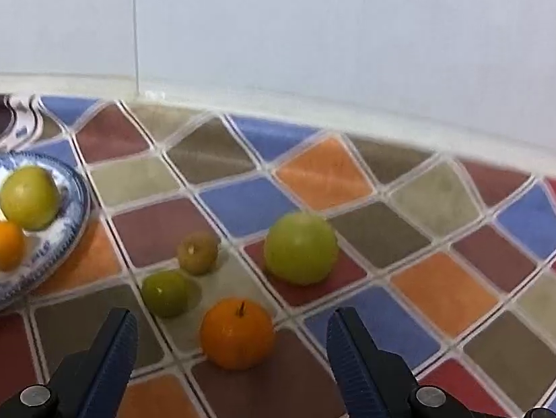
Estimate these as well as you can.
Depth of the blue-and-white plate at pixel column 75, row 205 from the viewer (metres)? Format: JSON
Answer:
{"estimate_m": 0.317}
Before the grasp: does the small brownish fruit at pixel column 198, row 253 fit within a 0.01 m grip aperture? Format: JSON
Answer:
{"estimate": false}
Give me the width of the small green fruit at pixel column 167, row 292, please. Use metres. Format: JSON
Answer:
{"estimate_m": 0.028}
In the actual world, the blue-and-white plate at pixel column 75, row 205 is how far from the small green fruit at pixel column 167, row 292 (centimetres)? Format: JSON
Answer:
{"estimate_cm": 12.5}
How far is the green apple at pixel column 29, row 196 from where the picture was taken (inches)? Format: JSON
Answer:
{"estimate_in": 11.1}
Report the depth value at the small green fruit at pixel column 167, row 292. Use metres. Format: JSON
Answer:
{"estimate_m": 0.244}
